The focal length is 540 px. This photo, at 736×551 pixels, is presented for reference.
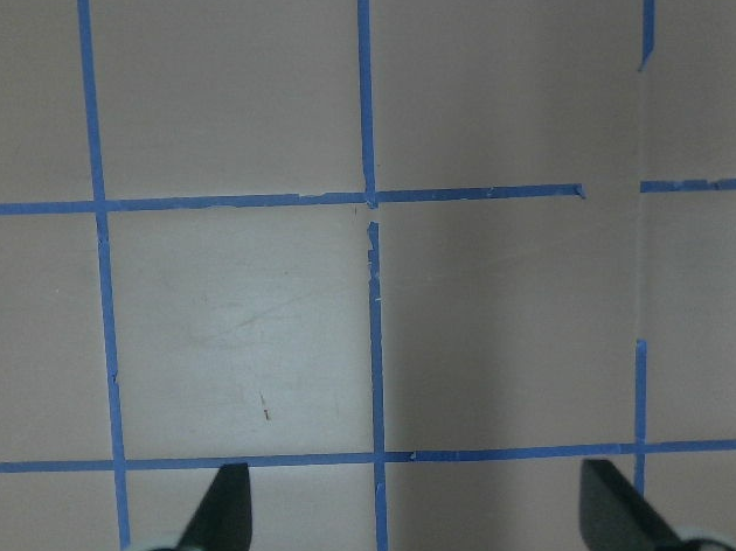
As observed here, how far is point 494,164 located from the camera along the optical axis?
0.470m

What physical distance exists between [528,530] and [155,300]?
0.404 m

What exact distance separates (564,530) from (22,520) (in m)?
0.509

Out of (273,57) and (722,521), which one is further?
(722,521)

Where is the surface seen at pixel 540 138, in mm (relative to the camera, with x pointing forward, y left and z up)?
(467, -149, 119)

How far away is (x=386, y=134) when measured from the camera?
1.537 ft

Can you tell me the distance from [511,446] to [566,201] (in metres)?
0.228

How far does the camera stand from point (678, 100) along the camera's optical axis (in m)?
0.462

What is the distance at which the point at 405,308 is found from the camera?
1.588ft

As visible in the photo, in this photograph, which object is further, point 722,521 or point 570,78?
point 722,521

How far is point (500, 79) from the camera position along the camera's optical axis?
0.462m

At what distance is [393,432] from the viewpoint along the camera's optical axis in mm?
496

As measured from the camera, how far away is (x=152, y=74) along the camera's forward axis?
464 millimetres

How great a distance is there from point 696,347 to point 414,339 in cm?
25.6

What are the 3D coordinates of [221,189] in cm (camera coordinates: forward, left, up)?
(47.4, 12.8, 7.5)

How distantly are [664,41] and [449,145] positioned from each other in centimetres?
20.2

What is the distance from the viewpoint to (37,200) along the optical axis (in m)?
0.476

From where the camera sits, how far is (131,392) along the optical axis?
0.494 metres

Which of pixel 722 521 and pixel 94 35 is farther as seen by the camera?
pixel 722 521

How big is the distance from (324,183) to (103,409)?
0.288 meters

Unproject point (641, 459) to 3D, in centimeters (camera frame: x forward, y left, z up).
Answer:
(49.6, -25.3, -17.0)
